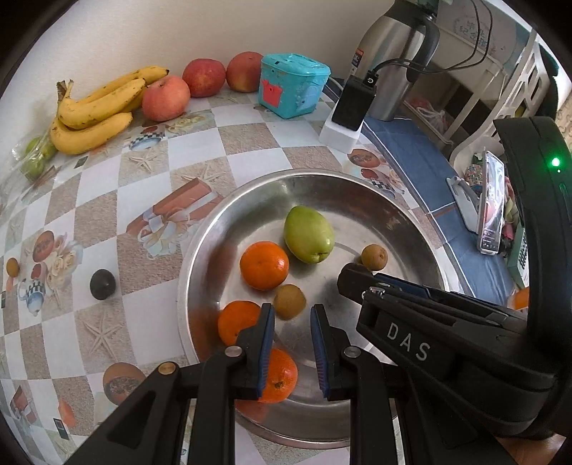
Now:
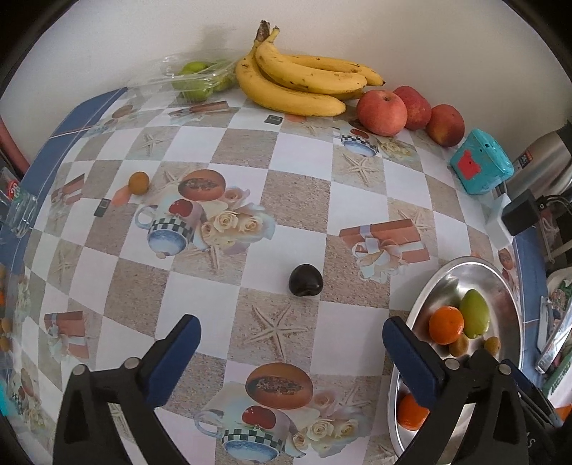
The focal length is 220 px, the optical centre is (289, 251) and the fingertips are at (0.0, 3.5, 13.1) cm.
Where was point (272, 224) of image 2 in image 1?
[81, 250]
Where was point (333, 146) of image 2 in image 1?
[121, 156]
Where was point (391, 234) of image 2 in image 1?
[175, 202]
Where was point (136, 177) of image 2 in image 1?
[9, 265]
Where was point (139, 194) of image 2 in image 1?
[16, 275]
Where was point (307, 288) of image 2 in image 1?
[99, 289]
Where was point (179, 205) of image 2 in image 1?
[35, 270]
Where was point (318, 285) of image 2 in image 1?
[108, 284]
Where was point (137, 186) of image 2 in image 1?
[11, 271]
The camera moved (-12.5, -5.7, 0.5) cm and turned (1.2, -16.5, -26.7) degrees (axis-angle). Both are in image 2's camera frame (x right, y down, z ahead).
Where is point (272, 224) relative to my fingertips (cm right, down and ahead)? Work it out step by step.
Match in image 1: (81, 250)
Lens distortion: too large to triangulate
Depth ≈ 19.6 cm
Right of the camera = (x - centre x) · depth / focal length = (272 - 289) · 19.6 / 220 = -1.5 cm
Down from the camera = (y - centre y) · depth / focal length = (224 - 251) · 19.6 / 220 = -2.4 cm
From the fingertips = (right, down, depth) - fingertips = (-1.5, -2.4, 19.6) - (0.0, 3.5, 13.1) = (-1.5, -5.9, 6.5) cm
Is that point where the fingertips would close? no
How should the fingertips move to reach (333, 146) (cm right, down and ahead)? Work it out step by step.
Match in image 1: (121, 156)
Lens distortion: too large to triangulate
Depth ≈ 23.7 cm
Right of the camera ≈ 5.2 cm
Down from the camera ≈ -12.6 cm
From the fingertips = (right, down, depth) - fingertips = (5.2, -12.6, 23.7) - (0.0, 3.5, 13.1) = (5.2, -16.1, 10.6) cm
Is that point where the fingertips would close? no
